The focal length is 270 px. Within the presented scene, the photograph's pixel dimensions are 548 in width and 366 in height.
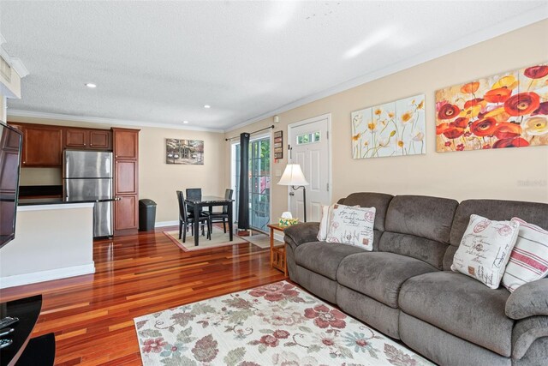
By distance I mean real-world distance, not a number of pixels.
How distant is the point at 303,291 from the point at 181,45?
8.83ft

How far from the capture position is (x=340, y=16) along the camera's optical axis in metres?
2.10

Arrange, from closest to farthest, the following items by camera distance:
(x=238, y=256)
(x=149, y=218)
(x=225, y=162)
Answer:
(x=238, y=256), (x=149, y=218), (x=225, y=162)

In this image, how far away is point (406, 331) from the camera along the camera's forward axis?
1819mm

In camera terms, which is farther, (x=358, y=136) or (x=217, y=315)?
(x=358, y=136)

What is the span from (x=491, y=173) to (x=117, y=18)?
3290 mm

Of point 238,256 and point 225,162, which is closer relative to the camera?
point 238,256

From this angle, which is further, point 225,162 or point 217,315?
point 225,162

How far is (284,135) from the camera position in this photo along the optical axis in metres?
4.78

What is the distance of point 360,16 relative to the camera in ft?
6.89

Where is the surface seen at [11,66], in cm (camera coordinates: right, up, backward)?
(-289, 128, -297)

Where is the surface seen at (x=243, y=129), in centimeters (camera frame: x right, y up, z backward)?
(-71, 125, -628)

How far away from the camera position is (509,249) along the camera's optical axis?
5.41ft

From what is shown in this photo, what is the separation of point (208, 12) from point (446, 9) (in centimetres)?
177

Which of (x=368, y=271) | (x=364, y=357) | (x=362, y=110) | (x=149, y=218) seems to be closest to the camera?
(x=364, y=357)

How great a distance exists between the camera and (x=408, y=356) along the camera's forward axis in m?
1.77

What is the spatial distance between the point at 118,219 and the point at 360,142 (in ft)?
15.9

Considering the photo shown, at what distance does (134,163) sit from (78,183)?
105 centimetres

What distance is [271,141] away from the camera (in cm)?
515

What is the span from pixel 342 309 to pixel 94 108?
5281mm

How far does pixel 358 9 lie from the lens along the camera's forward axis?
2012 mm

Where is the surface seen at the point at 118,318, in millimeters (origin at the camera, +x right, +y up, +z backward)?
(-1301, -1132, -2262)

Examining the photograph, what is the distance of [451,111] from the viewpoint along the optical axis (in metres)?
2.51
